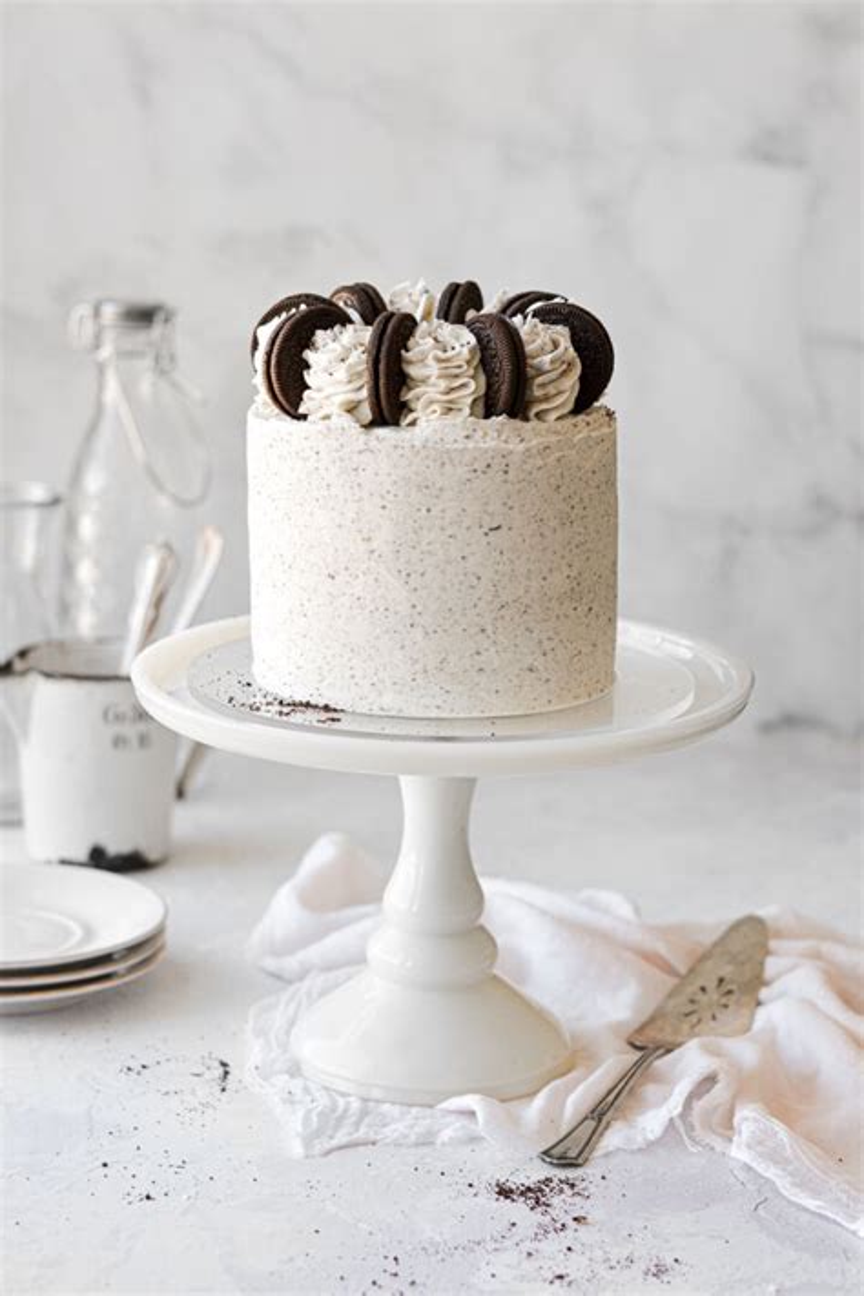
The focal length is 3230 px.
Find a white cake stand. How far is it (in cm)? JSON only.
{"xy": [432, 881], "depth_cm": 139.4}
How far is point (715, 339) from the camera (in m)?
1.939
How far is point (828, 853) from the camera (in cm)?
173.6
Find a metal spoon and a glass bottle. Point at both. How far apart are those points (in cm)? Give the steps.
Metal spoon: at (183, 622), depth ≈ 171.5 cm
Glass bottle: at (130, 463), depth ≈ 179.5 cm
Offset across the image ≈ 9.5 cm
Depth offset = 179.5 - 171.5 = 8.0 cm
Straight-line distance = √(offset across the image² + depth offset²) = √(9.5² + 8.0²) = 12.4 cm
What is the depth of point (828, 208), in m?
1.913
